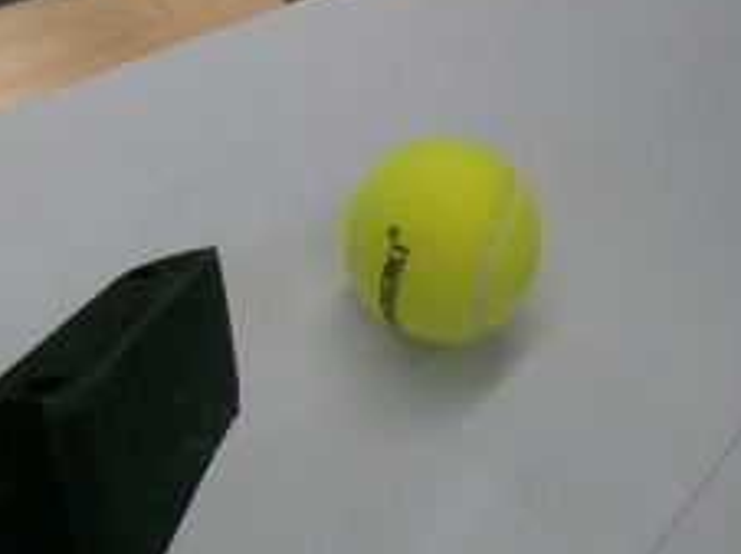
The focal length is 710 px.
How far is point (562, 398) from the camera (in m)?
0.251
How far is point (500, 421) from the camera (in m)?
0.241
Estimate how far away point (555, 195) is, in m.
0.313
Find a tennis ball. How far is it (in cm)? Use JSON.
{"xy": [444, 234], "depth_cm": 21.1}
